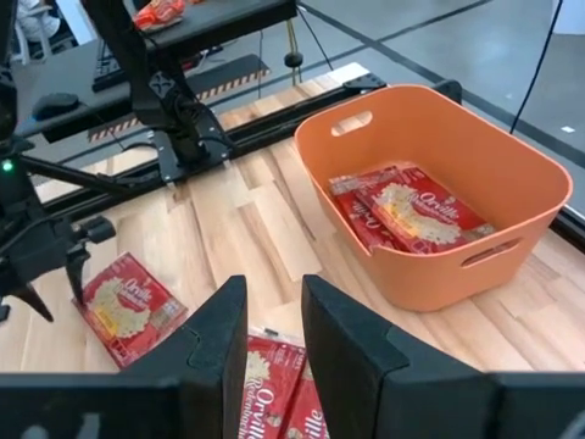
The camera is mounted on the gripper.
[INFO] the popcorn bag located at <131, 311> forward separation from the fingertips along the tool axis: 0.344 m
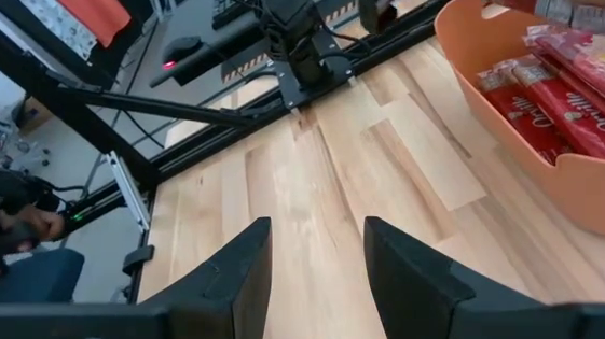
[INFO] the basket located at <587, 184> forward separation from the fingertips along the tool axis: 0.119 m
